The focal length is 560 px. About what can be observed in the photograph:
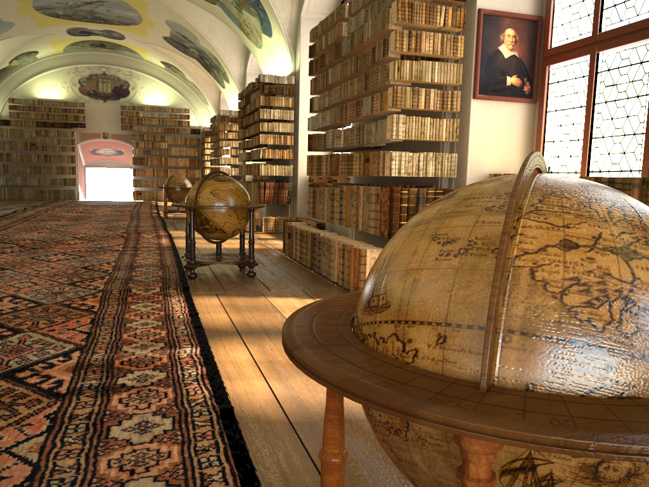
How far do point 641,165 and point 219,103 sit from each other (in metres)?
25.7

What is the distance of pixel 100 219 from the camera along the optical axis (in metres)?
16.6

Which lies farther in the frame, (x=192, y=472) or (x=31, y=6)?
(x=31, y=6)

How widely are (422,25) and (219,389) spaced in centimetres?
471

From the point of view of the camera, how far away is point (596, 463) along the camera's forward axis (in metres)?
1.04

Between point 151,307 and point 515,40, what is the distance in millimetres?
5107

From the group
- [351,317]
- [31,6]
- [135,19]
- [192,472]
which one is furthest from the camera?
[135,19]

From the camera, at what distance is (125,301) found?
5949 mm

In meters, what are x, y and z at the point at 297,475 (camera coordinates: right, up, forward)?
(-0.12, -1.02, 2.60)

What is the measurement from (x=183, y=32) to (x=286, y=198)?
1069 cm

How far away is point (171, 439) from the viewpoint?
286 centimetres

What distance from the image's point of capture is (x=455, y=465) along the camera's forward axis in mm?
1152

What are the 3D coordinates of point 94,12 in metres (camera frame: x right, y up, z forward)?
(-8.85, 9.31, 21.59)

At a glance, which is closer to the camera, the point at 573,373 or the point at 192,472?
the point at 573,373

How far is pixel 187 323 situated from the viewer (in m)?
5.14

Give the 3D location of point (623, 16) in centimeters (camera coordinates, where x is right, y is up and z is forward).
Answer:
(295, 235, 553)

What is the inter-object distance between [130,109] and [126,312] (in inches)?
1004

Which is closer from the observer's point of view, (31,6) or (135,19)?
(31,6)

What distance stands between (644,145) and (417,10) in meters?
2.74

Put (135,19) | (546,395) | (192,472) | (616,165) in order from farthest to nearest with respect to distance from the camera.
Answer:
(135,19) → (616,165) → (192,472) → (546,395)

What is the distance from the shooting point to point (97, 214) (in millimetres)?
18458

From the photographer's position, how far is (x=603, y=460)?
1.04 metres

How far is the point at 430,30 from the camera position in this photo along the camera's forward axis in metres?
7.26
